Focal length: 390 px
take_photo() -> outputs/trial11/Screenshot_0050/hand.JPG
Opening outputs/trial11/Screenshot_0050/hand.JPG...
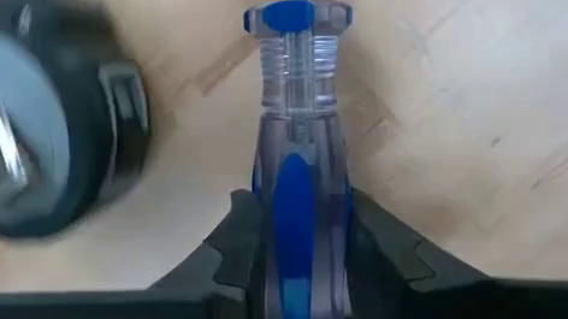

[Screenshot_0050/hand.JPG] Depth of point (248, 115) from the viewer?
10.9 cm
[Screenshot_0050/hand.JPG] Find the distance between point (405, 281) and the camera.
6.4 cm
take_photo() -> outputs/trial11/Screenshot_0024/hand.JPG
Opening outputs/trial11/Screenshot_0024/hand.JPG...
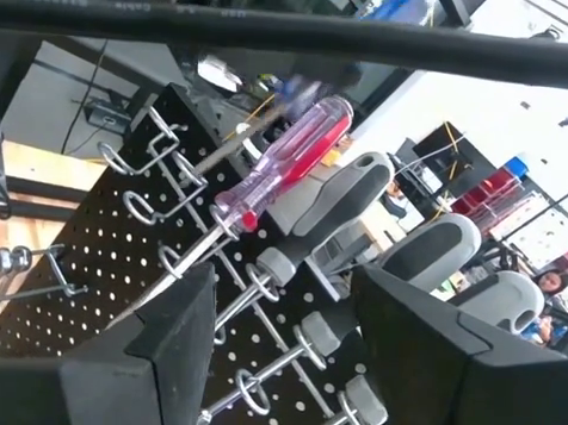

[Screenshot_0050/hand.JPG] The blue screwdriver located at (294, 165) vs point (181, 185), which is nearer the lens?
the blue screwdriver located at (294, 165)
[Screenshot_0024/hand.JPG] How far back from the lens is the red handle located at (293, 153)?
23.6 cm
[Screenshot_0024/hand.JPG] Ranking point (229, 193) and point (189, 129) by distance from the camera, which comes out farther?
point (189, 129)
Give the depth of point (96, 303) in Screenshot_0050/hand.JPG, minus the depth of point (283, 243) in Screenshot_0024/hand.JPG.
-18.3 cm
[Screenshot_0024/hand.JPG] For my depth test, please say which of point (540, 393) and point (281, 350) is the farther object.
point (281, 350)
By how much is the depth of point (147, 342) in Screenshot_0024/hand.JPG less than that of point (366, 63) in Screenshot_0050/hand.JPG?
4.0 cm
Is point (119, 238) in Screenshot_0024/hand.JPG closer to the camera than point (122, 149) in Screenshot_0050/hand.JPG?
no
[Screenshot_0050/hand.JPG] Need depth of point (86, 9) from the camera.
10.1 cm
